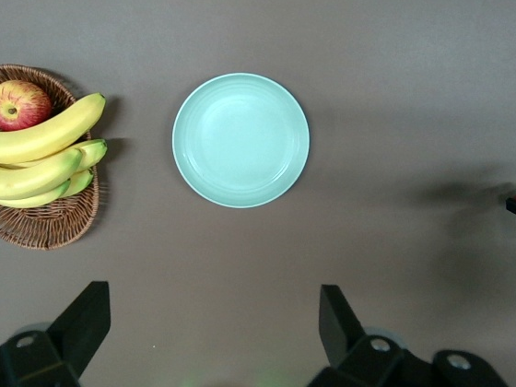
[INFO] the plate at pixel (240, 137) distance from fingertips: 39.2 centimeters
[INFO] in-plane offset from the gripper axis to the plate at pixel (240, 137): 1.3 centimeters to the right and 7.7 centimeters up
